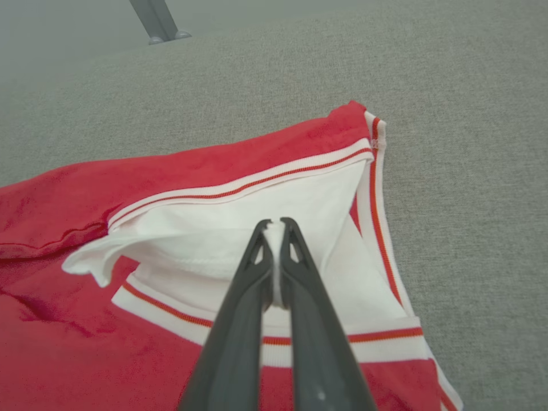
[request] More than 8.8 inches between the camera and point (386,203)?
[reply] No.
[request] From the camera's point of view, how much farther is point (101,118) than point (346,303)? Reply in plain English.
[reply] The gap is 5.1 inches.
[request] How far is point (130,186) from where the picture was taken? Reply in plain English.
[reply] Roughly 7.4 inches.
[request] Is point (98,190) more than 3 inches from where the picture was taken?
[reply] Yes.
[request] Estimate the camera's range to point (464,347). Reply in plain English.
[reply] It's roughly 5.3 inches from the lens.
[request] Point (330,149) — depth? Reply in plain English.
[reply] Approximately 6.5 inches.
[request] How far is point (101,118) away from point (346,303)? Reply in plain English.
[reply] Looks like 10.7 inches.
